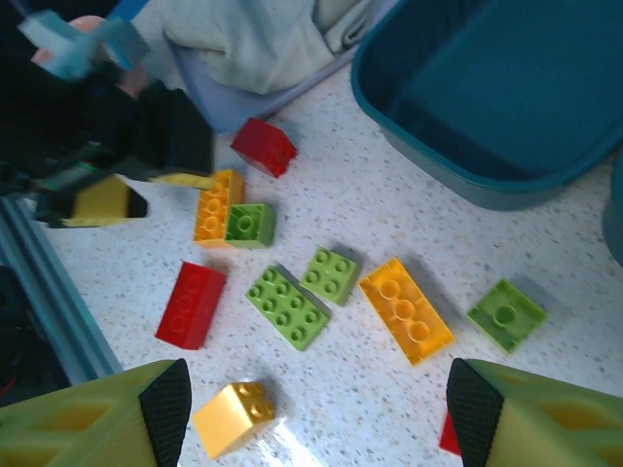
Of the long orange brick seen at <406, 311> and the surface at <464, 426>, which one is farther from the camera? the long orange brick seen at <406, 311>
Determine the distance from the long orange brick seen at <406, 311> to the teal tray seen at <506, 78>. Roughly 19.2 centimetres in a straight line.
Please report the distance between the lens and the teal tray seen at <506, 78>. It's 28.2 centimetres away.
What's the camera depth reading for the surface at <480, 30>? Its depth is about 30.2 centimetres.
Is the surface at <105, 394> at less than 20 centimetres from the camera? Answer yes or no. Yes
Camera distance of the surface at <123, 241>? Depth: 37.4 centimetres.
